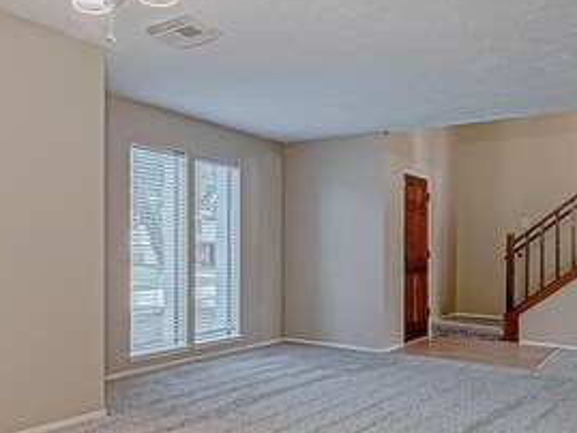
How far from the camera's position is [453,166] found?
9581 mm

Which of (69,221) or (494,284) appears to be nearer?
(69,221)

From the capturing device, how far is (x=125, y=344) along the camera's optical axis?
503cm

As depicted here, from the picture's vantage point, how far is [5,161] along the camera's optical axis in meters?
3.16

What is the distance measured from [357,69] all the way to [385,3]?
44.9 inches

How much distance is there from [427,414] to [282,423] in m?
1.04

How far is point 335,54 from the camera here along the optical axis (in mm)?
4169

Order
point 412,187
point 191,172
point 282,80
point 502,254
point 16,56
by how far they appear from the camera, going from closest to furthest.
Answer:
point 16,56
point 282,80
point 191,172
point 412,187
point 502,254

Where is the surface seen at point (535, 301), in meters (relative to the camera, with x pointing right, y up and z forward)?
(2.65, -0.97, 7.63)

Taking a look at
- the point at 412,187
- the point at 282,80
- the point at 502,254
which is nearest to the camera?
the point at 282,80

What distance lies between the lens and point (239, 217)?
21.6ft

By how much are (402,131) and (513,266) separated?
7.73 feet

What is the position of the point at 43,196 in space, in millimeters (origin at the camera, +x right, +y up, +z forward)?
(-1446, 123, 3395)

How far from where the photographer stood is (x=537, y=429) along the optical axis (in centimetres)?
412

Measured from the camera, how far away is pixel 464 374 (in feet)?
19.0

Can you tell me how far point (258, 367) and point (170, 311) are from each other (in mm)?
956

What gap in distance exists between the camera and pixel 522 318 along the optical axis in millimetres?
7688

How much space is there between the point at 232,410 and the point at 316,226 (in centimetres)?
336

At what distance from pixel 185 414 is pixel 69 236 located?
4.61 feet

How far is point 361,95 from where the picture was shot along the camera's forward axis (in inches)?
205

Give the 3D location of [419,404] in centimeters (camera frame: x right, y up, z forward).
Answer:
(88, -134, 461)

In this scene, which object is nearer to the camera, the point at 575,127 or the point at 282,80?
the point at 282,80

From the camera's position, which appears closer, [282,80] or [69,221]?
[69,221]
